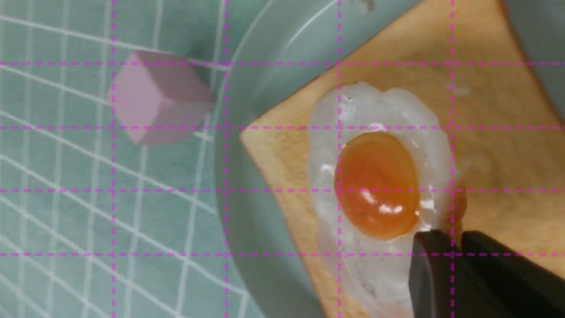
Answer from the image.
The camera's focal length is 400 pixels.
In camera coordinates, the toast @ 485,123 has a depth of 136 millimeters.
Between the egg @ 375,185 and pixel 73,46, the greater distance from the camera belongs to pixel 73,46.
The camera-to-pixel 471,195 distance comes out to 142 millimeters.
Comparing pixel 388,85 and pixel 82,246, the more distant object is pixel 82,246.
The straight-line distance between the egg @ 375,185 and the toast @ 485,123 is 43 millimeters.
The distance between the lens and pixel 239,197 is 213 millimeters.
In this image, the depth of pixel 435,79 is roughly 142 millimeters.
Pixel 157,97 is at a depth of 204 millimeters.
